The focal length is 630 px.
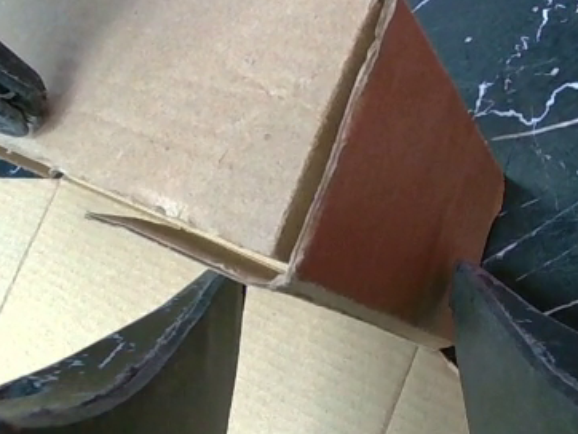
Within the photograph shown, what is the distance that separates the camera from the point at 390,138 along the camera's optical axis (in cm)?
11.1

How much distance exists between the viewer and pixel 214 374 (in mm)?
120

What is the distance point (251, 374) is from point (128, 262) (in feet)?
0.227

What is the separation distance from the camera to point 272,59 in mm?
109

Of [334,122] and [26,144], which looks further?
[26,144]

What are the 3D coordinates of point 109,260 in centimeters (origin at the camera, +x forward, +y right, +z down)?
(24.2, -6.6, 1.6)

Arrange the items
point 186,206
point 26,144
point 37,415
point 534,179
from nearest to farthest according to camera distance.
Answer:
point 37,415, point 186,206, point 26,144, point 534,179

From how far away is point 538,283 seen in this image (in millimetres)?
162

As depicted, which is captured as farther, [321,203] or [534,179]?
[534,179]

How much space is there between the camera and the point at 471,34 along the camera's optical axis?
190 millimetres

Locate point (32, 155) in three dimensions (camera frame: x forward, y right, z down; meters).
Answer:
(0.138, -0.054, -0.013)

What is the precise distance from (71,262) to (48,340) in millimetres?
30

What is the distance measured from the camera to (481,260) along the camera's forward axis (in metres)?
0.171

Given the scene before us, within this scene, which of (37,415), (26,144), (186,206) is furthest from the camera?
(26,144)

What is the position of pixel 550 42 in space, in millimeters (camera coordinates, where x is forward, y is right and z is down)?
(176, 77, -52)

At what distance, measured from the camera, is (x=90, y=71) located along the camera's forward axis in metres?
0.133

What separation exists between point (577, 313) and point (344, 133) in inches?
3.68

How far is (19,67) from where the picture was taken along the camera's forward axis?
130 millimetres

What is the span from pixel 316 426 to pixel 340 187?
10.3 centimetres

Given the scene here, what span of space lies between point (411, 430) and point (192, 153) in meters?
0.102

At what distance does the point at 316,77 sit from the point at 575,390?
0.061 m

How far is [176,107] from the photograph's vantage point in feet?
0.385
